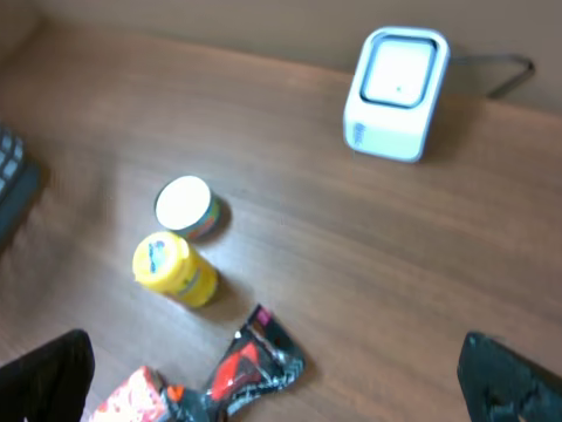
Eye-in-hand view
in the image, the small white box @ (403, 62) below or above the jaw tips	Above
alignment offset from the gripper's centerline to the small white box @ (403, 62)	Right: 136 millimeters, then up: 46 millimeters
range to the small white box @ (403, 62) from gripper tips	398 millimeters
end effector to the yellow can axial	222 millimeters
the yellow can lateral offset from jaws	Left: 98 millimeters
